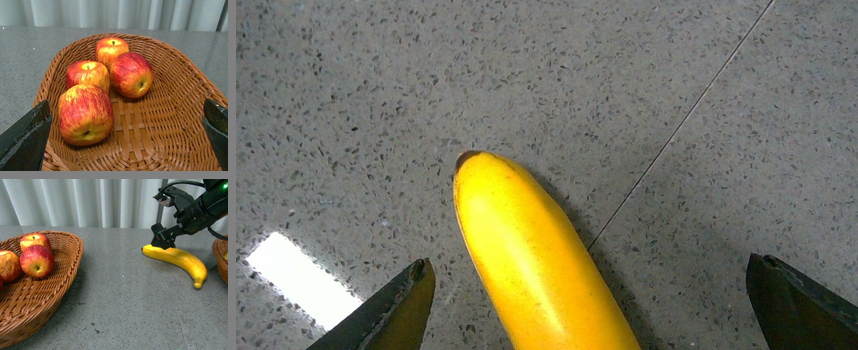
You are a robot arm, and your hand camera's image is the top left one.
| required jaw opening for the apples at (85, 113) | 6 centimetres |
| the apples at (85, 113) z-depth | 20 centimetres |
